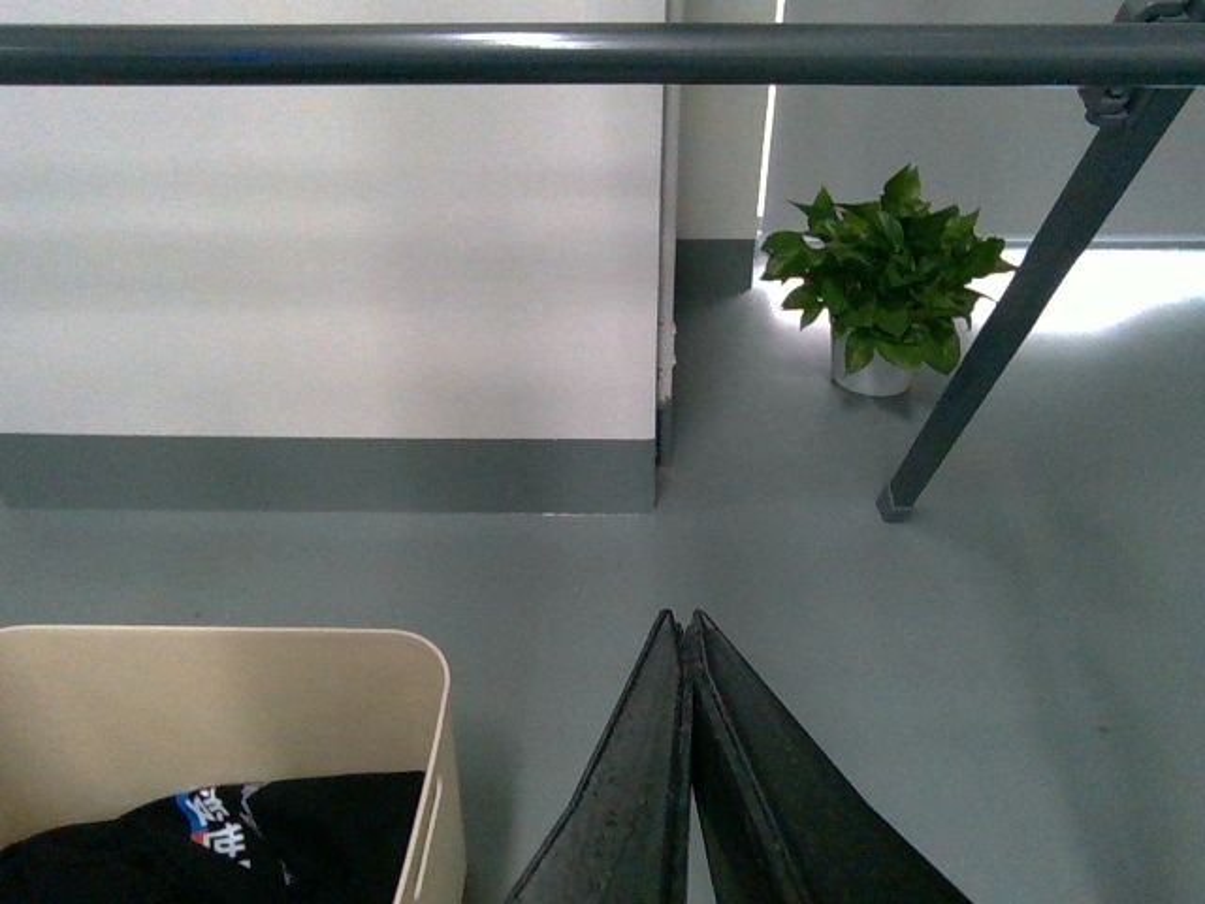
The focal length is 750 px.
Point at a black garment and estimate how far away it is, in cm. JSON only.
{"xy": [304, 839], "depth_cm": 54.9}
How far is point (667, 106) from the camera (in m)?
0.790
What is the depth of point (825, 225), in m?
1.295
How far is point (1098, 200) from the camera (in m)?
0.567
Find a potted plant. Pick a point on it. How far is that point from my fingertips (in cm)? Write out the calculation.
Where the fingertips would meet: at (662, 630), depth ≈ 10.0 cm
Potted plant: at (889, 264), depth ≈ 120.1 cm
Ahead = object depth - fingertip depth = 120.1 - 10.0 = 110.1 cm
Right of the fingertips ≈ 45.2 cm
Down from the fingertips ≈ -34.0 cm
Total distance = sqrt(ahead^2 + right^2 + down^2) = sqrt(110.1^2 + 45.2^2 + (-34.0)^2) = 123.8 cm
